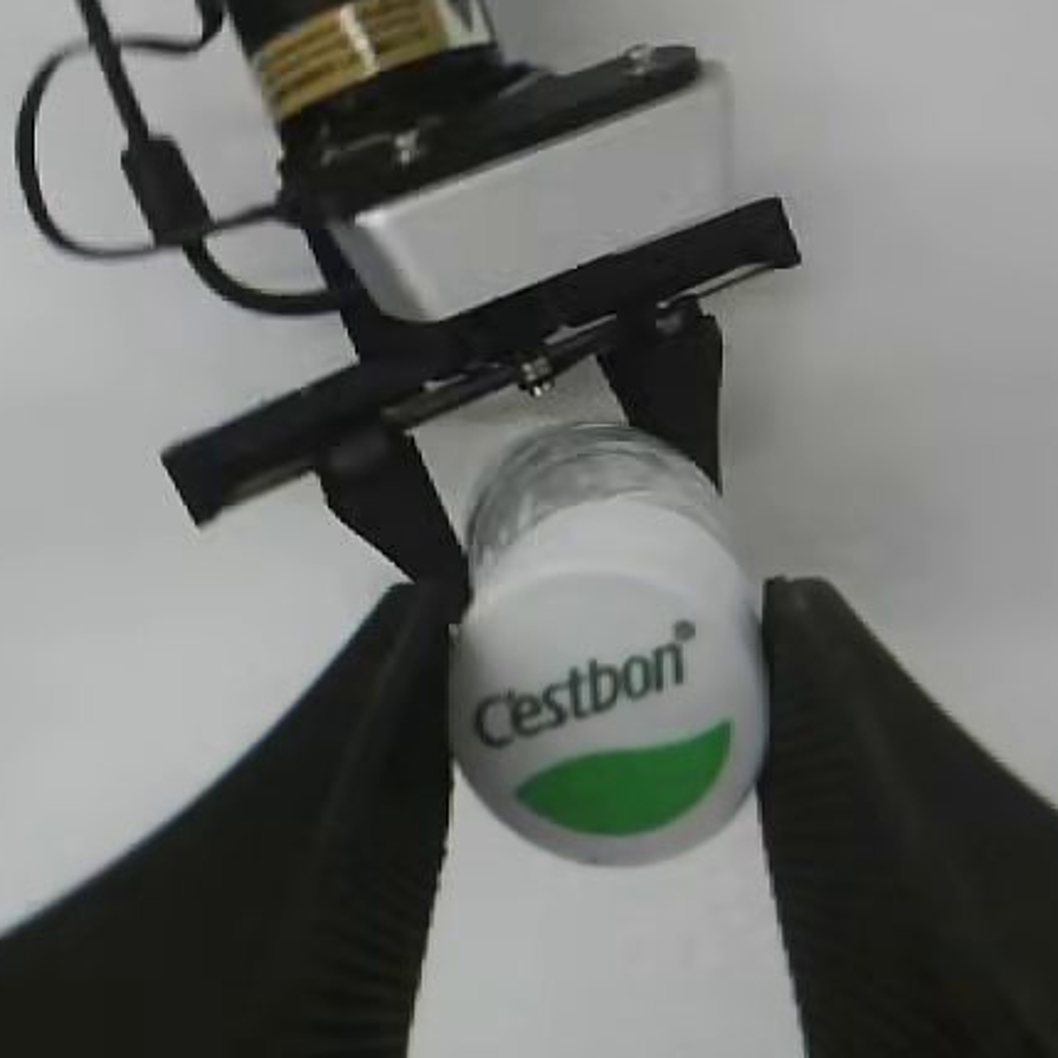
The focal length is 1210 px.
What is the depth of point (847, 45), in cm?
38.4
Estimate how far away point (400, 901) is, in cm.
9.5
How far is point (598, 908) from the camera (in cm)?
36.7
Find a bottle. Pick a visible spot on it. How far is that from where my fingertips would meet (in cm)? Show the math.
Where the fingertips would meet: pixel (611, 674), depth ~ 12.1 cm
Bottle: pixel (607, 669), depth ~ 10.6 cm
Ahead = object depth - fingertip depth = 10.6 - 12.1 = -1.5 cm
Right of the fingertips ~ 0.0 cm
Down from the fingertips ~ -0.4 cm
Total distance = sqrt(ahead**2 + right**2 + down**2) = sqrt((-1.5)**2 + 0.0**2 + (-0.4)**2) = 1.6 cm
